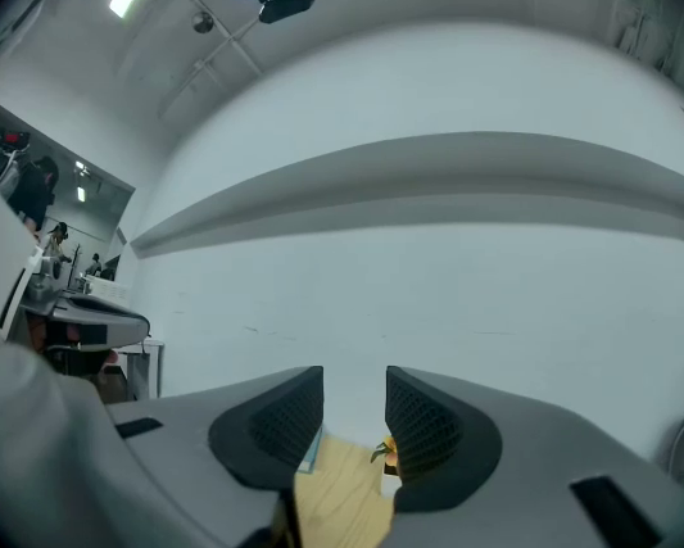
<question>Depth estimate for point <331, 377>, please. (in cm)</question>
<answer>48.8 centimetres</answer>
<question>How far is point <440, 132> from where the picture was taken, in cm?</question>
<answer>35.8 centimetres</answer>
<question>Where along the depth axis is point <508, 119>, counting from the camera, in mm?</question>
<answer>294 millimetres</answer>
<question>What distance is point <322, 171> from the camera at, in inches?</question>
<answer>21.7 inches</answer>
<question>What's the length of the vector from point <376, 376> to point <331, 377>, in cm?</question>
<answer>12.4 centimetres</answer>
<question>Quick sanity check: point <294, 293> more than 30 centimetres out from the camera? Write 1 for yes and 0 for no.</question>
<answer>1</answer>
